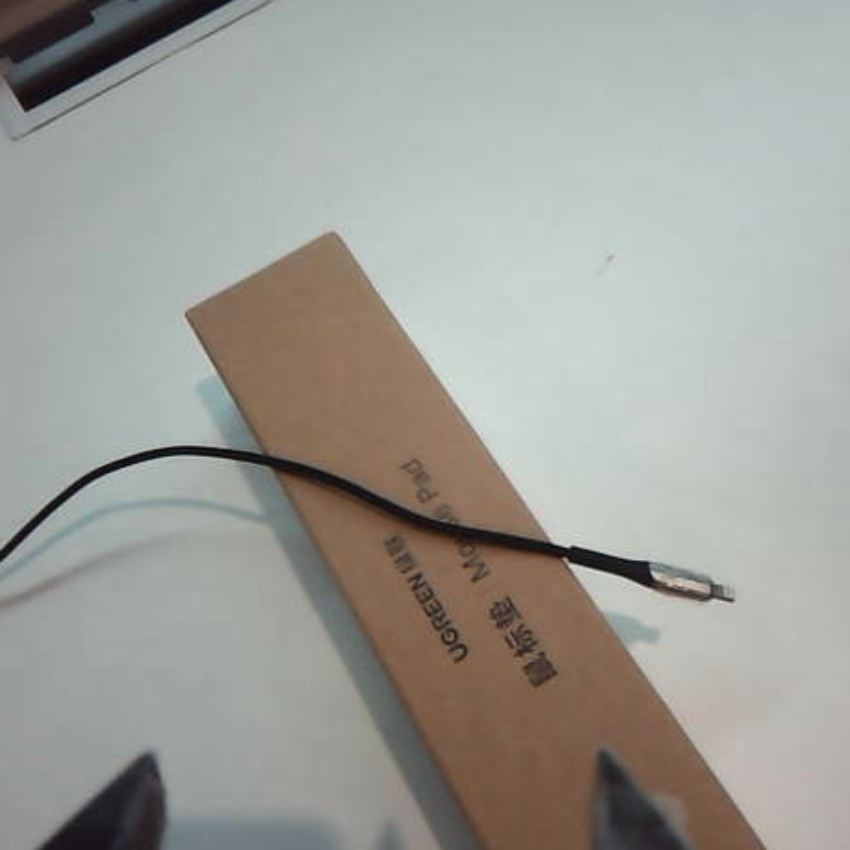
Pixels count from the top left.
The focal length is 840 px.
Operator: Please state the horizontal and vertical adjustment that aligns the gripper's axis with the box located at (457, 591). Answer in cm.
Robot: Right by 0.8 cm; down by 9.0 cm.
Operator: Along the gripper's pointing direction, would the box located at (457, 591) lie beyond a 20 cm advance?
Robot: No.
